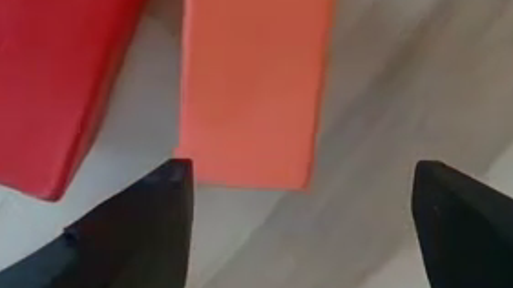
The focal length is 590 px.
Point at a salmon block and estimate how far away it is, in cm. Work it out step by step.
Pixel: (258, 41)
Edge pixels: (181, 36), (326, 48)
Span in pixels = sqrt((326 - 181)^2 + (48 - 36)^2) = 145 px
Physical span: about 2.9 cm
Distance from the camera = focal length * physical span / span in pixels = 590 * 2.9 / 145 = 11.8 cm
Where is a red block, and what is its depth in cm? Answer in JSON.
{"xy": [50, 46], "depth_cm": 11.5}
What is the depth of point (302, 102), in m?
0.120
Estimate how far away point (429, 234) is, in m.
0.099
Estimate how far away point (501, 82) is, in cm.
14.4
